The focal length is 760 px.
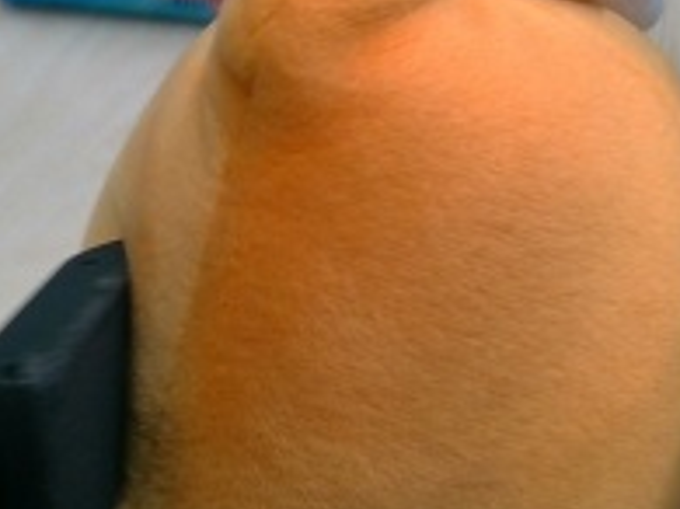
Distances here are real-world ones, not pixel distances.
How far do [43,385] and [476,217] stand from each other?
0.040 meters

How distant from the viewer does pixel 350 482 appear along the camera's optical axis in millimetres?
68

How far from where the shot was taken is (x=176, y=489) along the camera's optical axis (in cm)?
7.5

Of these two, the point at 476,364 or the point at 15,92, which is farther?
the point at 15,92

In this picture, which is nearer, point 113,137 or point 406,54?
point 406,54

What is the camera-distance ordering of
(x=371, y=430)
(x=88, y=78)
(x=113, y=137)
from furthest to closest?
(x=88, y=78) > (x=113, y=137) > (x=371, y=430)

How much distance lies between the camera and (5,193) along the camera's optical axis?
238 millimetres

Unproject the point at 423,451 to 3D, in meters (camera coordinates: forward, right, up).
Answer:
(0.068, 0.007, -0.017)

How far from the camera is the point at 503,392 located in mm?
68

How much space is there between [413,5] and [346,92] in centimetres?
1.2

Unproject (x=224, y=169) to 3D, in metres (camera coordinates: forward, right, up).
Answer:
(0.077, -0.012, 0.009)

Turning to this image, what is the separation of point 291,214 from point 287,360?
1.4 centimetres

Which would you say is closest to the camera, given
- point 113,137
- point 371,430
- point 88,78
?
point 371,430

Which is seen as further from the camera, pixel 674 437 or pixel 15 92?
pixel 15 92

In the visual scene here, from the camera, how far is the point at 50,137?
256 mm

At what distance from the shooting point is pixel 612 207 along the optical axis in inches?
2.88

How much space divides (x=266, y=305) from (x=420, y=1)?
0.111ft

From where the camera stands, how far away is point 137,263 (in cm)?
8.5

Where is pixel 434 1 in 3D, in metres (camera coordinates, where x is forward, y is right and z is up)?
(0.077, 0.010, 0.026)

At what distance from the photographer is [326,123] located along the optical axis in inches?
2.86

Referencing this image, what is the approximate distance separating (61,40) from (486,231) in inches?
10.57

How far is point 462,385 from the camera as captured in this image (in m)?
0.068
